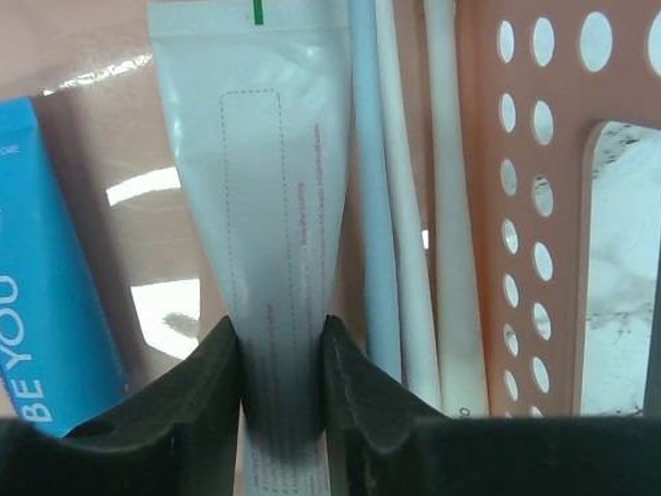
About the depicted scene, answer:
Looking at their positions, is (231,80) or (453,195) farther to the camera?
(453,195)

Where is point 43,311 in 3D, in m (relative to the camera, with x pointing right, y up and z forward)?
(-0.072, -0.016, 0.126)

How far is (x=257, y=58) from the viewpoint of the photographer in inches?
4.55

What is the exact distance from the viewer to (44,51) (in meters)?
0.124

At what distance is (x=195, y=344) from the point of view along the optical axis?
0.156m

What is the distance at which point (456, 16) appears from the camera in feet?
0.392

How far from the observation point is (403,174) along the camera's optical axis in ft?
0.424

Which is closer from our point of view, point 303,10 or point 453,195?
point 303,10

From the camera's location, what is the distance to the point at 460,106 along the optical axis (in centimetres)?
12.9

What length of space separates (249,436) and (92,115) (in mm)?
93

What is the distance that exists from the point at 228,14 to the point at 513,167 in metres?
0.071

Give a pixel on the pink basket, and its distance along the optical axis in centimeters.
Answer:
[543, 204], 10.8 centimeters

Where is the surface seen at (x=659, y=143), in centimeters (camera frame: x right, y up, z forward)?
(9.1, 2.9, 14.8)

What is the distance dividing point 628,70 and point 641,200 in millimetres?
96

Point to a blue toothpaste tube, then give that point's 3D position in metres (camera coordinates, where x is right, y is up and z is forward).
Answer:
[9, 270], at (-0.079, -0.005, 0.124)

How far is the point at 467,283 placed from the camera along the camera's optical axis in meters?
0.148

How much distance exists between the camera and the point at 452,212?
0.140 meters

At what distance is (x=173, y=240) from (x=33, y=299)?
0.038m

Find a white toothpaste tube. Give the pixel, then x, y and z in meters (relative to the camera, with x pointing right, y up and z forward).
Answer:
(276, 176), at (-0.013, 0.016, 0.120)
